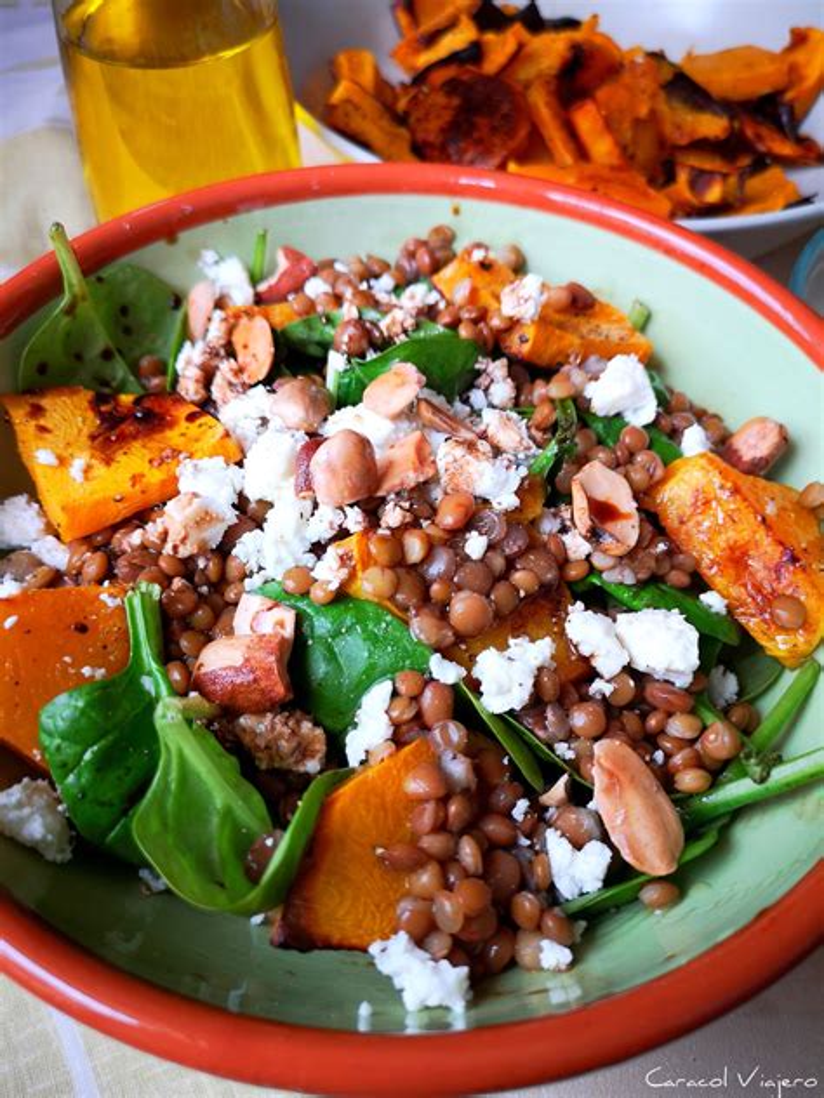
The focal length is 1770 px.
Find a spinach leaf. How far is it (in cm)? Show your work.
Location: (110, 734)
Endpoints: (86, 838), (145, 584)
Apparent size = sqrt((145 - 86)**2 + (838 - 584)**2) = 261 px
Physical size ~ 4.7 cm
Distance from the camera = focal length * physical size / apparent size = 1770 * 4.7 / 261 = 31.9 cm
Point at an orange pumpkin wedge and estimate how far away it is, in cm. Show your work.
Location: (352, 859)
Endpoints: (318, 947), (414, 740)
Apparent size = sqrt((414 - 318)**2 + (947 - 740)**2) = 228 px
Physical size ~ 4.0 cm
Distance from the camera = focal length * physical size / apparent size = 1770 * 4.0 / 228 = 31.1 cm
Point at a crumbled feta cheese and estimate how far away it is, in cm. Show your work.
Location: (421, 975)
Endpoints: (371, 945), (465, 1001)
Apparent size = sqrt((465 - 371)**2 + (1001 - 945)**2) = 109 px
Physical size ~ 1.8 cm
Distance from the camera = focal length * physical size / apparent size = 1770 * 1.8 / 109 = 29.2 cm
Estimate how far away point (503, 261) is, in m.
0.400
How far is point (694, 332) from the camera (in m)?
0.389
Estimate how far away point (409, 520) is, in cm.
33.6
